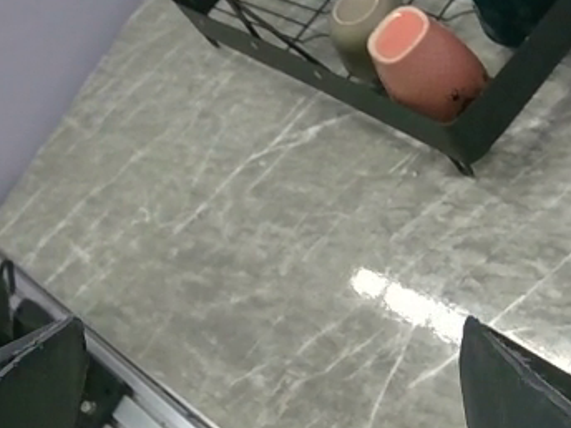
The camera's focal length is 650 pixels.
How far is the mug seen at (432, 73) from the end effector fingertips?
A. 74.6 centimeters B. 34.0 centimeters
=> B
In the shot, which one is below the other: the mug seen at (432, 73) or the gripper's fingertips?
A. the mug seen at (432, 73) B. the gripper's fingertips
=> B
